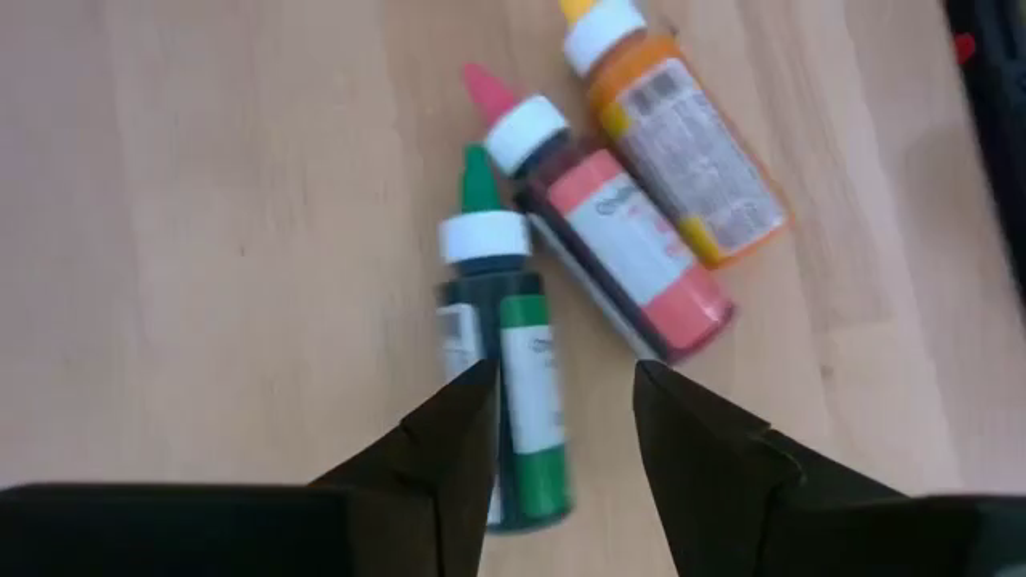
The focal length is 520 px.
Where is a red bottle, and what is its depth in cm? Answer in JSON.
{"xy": [600, 223], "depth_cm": 16.2}
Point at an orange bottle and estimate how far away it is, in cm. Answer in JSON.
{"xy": [707, 183], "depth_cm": 17.0}
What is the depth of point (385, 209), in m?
0.187
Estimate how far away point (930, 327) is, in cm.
20.6
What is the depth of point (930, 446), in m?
0.200
